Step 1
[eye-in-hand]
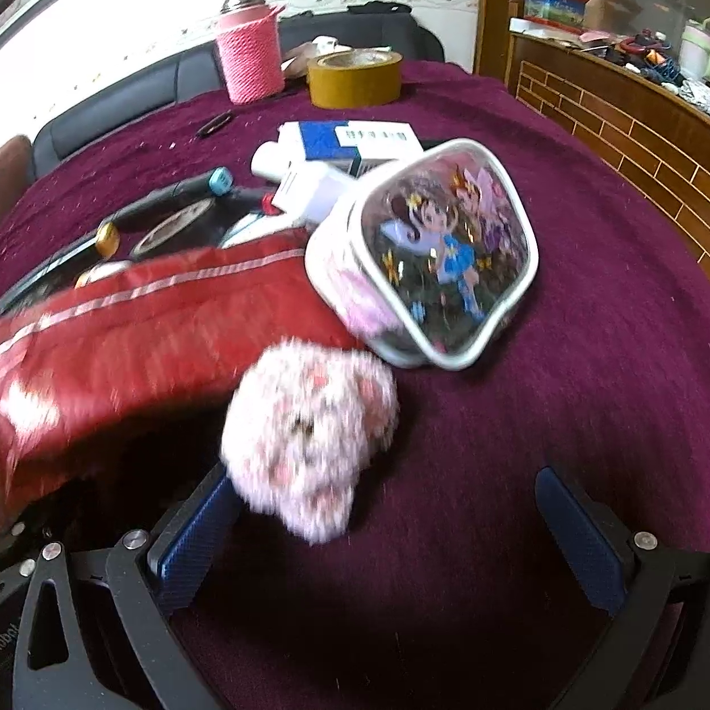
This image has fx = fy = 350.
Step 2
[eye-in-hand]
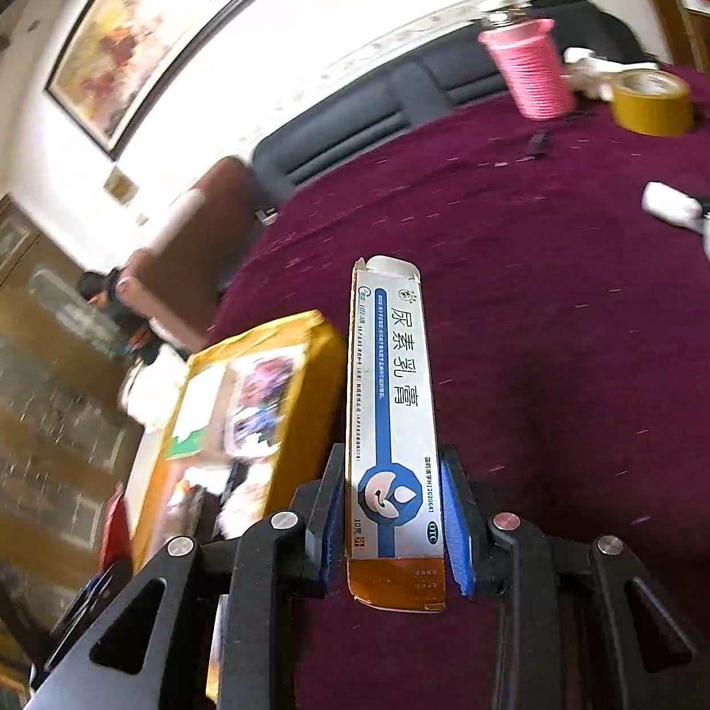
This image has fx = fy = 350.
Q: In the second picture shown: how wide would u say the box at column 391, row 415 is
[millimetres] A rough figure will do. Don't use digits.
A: Twenty-nine millimetres
